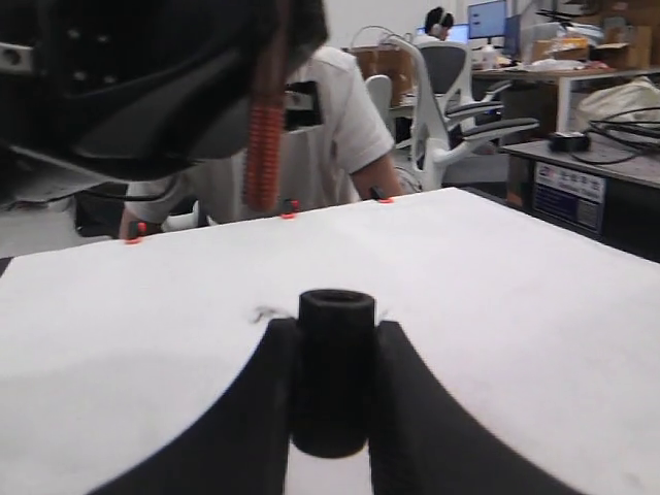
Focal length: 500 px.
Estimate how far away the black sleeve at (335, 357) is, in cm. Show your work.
Real size ≈ 3.4 cm
Opposite edges: (328, 458), (341, 289)
Apparent size = √((341 - 328)² + (458 - 289)²) = 169 px
Depth = focal length × real size / apparent size = 500 × 3.4 / 169 = 10.1 cm
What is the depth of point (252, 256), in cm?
55.1
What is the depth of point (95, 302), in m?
0.459
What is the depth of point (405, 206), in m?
0.706
